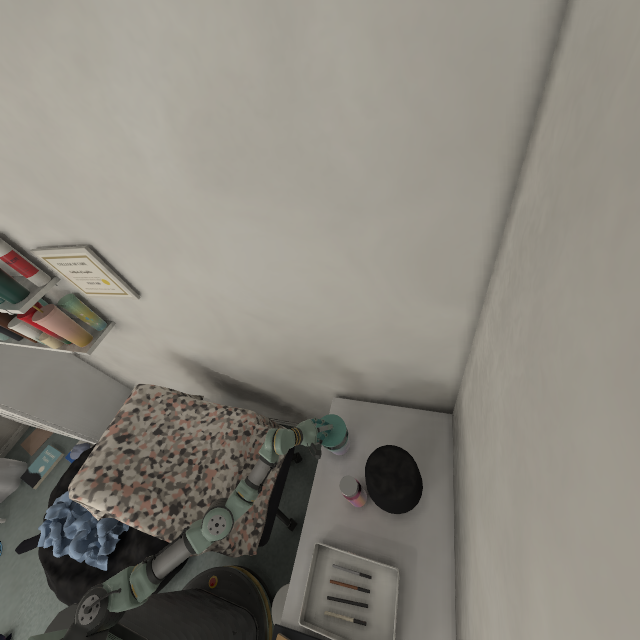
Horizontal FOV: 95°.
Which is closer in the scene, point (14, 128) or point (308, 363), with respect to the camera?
point (14, 128)

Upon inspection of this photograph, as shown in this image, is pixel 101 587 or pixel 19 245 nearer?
pixel 101 587

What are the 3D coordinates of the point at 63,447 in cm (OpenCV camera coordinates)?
(-222.9, 110.8, 251.6)

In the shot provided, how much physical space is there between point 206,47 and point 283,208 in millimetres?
289

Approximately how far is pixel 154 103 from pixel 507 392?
84.1 centimetres

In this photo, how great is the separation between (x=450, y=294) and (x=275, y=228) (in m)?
0.479

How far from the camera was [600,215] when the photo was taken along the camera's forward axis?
25.6 cm

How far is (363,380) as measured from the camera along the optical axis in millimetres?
1273

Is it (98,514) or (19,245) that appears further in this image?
(98,514)

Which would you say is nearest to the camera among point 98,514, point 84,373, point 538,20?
point 538,20

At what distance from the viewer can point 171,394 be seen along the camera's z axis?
4.772ft

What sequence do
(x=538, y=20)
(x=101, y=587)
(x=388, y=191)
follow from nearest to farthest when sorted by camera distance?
(x=538, y=20) < (x=388, y=191) < (x=101, y=587)

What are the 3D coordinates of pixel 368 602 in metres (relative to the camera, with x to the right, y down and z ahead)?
(0.162, 0.943, 0.966)

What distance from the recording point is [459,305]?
77.5 centimetres

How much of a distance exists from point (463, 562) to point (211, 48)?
4.416 ft

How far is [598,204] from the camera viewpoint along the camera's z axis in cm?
26.0

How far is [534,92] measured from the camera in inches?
16.21

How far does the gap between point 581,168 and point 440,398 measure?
1082 mm

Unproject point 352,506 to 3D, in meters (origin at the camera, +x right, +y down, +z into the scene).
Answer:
(0.129, 0.740, 1.149)

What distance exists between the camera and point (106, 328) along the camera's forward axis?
1405mm

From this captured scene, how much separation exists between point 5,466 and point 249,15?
11.572ft

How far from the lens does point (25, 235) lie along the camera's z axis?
1.024 m

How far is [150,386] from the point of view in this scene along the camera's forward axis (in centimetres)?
141.5
